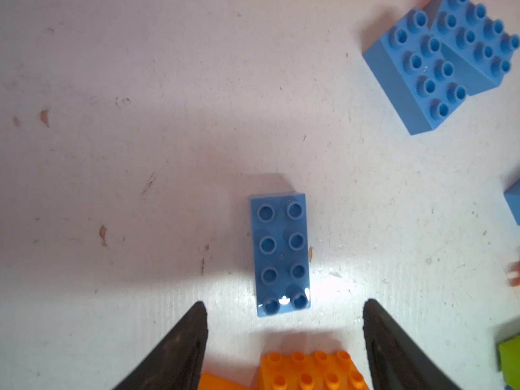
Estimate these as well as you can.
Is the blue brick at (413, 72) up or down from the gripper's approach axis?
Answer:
Up
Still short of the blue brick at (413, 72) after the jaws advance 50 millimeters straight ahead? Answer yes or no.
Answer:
Yes
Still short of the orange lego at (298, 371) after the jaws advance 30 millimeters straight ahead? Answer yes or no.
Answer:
No
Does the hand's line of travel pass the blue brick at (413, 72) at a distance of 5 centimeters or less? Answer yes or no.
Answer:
No
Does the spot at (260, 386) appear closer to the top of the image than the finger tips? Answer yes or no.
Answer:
No
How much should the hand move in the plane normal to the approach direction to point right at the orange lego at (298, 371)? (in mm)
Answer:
Right: 11 millimeters / down: 69 millimeters
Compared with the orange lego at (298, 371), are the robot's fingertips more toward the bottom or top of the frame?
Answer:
Top
